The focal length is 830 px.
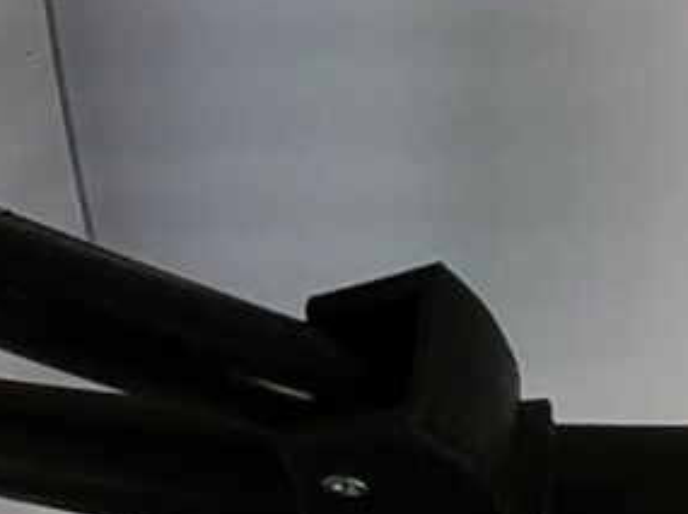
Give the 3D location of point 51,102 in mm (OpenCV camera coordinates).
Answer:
(-181, -93, 484)

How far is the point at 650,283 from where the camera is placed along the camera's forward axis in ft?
1.636

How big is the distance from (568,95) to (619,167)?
5.4cm

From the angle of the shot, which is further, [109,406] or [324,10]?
[324,10]

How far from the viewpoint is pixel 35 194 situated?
1.558ft

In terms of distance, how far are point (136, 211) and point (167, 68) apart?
10.4 cm

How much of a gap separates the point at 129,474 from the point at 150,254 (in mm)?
472

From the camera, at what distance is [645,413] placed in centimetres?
54.4

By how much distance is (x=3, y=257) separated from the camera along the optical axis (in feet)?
0.244

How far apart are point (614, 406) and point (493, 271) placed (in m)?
0.135

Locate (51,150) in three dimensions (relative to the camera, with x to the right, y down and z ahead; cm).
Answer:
(-18.0, -6.3, 48.7)

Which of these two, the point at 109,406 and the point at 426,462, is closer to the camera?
the point at 426,462

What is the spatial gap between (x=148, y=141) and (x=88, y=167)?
0.170ft

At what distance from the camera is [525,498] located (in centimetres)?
8.7

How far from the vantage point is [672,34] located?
1.400 ft

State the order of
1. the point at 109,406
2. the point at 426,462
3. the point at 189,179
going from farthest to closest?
the point at 189,179, the point at 109,406, the point at 426,462

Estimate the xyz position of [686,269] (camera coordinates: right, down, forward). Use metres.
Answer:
(0.214, 0.009, 0.489)

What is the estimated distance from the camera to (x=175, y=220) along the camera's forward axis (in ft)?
1.796

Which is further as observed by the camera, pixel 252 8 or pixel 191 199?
pixel 191 199

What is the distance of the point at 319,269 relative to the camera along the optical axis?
21.35 inches

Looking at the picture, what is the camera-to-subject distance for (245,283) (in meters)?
0.559

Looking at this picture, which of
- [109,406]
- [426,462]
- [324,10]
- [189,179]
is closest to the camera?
[426,462]

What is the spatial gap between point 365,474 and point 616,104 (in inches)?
16.50
